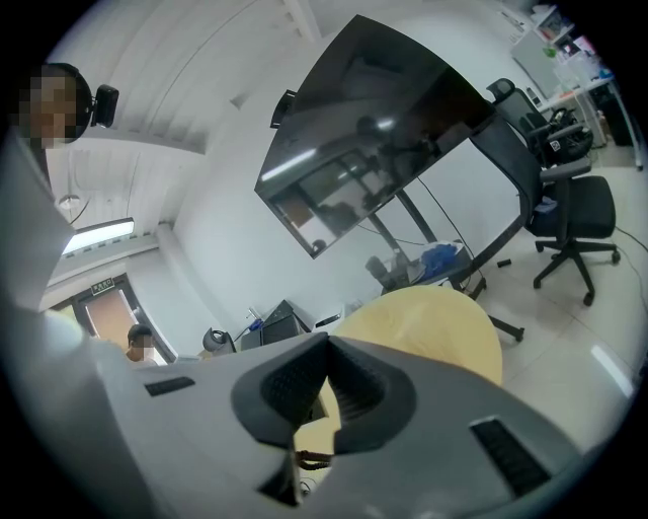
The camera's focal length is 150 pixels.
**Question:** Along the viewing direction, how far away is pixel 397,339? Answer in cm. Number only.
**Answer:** 33.4

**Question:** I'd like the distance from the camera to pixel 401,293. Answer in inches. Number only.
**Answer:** 19.2

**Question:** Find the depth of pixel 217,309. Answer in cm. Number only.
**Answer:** 171.1

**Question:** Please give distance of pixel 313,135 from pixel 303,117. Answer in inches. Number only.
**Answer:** 4.3

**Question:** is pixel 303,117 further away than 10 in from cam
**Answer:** yes

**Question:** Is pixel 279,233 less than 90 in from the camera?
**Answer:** yes

